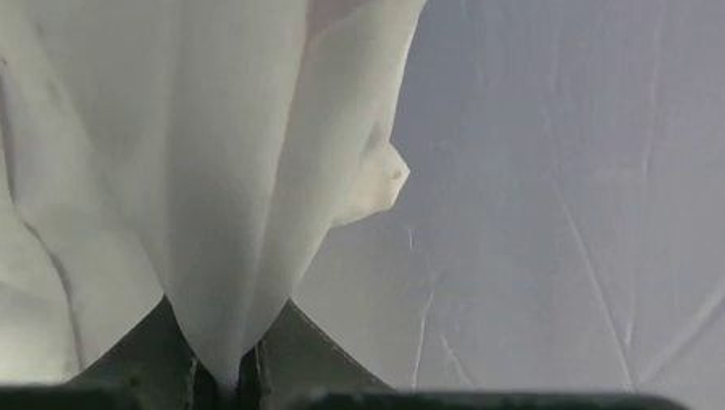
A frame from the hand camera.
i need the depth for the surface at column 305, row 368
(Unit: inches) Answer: 3.3 inches.
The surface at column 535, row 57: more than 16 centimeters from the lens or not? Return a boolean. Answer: True
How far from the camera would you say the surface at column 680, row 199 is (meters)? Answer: 0.255 meters.
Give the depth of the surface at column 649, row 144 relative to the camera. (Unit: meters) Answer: 0.254 meters.
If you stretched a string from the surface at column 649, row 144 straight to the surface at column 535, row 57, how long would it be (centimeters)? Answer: 4.9 centimeters.
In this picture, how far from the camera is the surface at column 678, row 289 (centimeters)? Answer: 26.6 centimeters.
